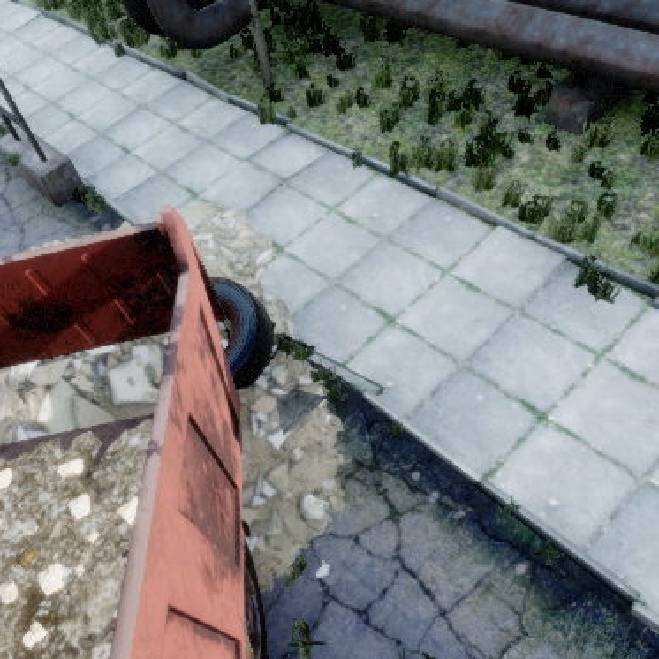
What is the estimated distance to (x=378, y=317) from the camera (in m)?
7.05

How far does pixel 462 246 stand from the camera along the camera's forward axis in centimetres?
766

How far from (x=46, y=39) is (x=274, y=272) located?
1010 centimetres

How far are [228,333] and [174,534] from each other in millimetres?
4206

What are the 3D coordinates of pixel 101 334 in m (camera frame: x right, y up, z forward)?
(-2.15, -0.06, 5.11)

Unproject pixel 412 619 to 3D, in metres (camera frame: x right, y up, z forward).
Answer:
(0.71, -2.56, 4.86)

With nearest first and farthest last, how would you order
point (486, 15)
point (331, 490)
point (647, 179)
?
point (331, 490), point (647, 179), point (486, 15)

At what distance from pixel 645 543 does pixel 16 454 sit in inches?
218

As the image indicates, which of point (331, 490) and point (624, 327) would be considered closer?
point (331, 490)

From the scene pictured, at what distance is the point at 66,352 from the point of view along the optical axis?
5233 millimetres

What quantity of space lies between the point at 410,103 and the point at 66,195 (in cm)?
580

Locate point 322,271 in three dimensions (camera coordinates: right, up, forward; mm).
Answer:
(-139, 738, 7634)

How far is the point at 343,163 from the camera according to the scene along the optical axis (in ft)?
29.6

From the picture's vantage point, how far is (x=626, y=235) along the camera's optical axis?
24.6 feet

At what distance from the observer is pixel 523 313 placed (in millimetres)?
6879

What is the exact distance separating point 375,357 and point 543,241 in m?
2.57

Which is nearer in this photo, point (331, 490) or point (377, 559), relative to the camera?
point (377, 559)

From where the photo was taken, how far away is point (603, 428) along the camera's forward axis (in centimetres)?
589

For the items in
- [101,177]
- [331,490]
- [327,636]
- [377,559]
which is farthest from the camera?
[101,177]

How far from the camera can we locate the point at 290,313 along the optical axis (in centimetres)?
722

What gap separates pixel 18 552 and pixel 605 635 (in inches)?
182

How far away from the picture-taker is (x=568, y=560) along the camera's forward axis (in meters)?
5.10

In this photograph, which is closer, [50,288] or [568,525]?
[50,288]
